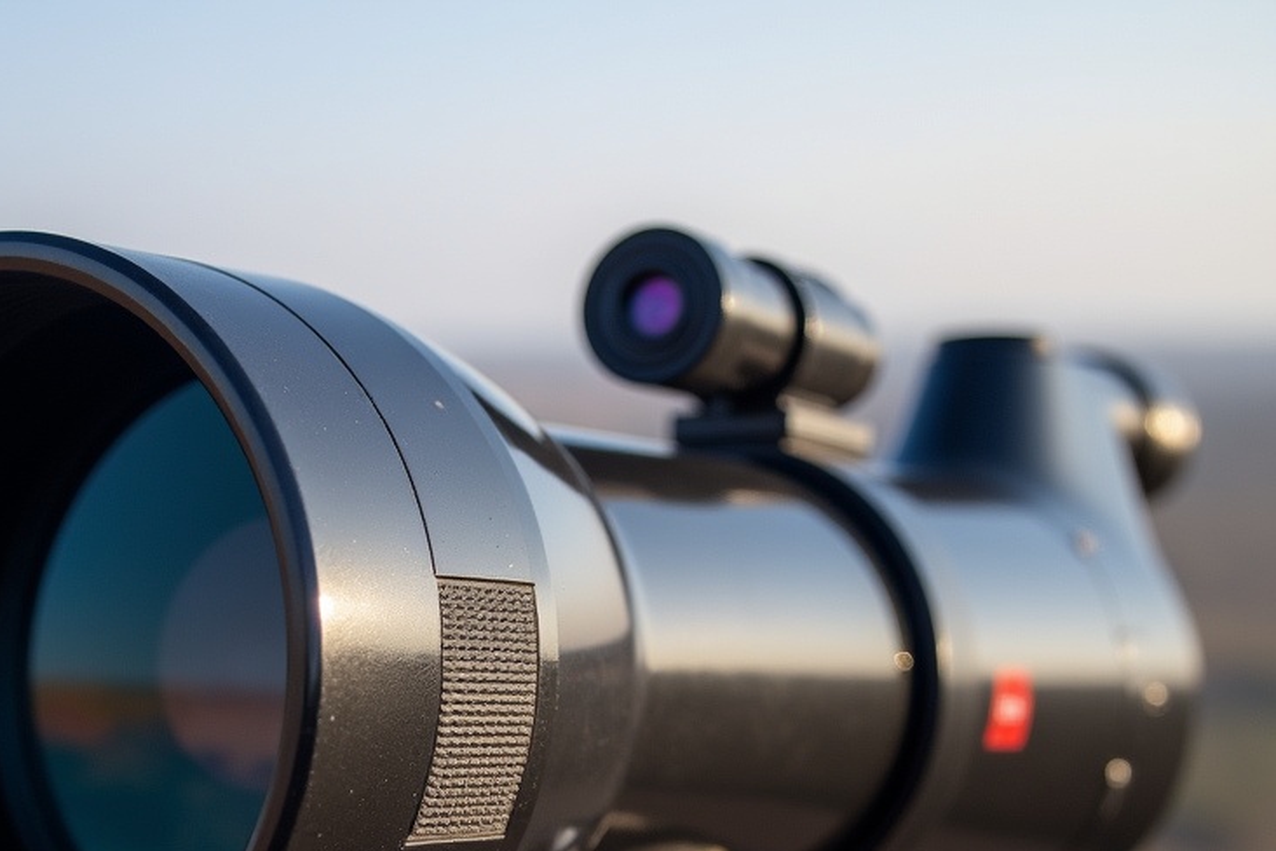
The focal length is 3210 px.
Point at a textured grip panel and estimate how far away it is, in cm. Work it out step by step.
Position in the image: (480, 710)
Endpoints: (464, 839), (497, 583)
Size in the image = √((497 − 464)² + (839 − 583)²) = 258 px
True size ≈ 3.1 cm
Depth = focal length × true size ÷ size in the image = 3210 × 3.1 ÷ 258 = 38.6 cm
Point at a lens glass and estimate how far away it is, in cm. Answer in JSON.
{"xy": [164, 667], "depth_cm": 43.0}
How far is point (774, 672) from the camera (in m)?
0.458
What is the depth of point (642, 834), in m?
0.446
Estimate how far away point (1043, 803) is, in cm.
52.3
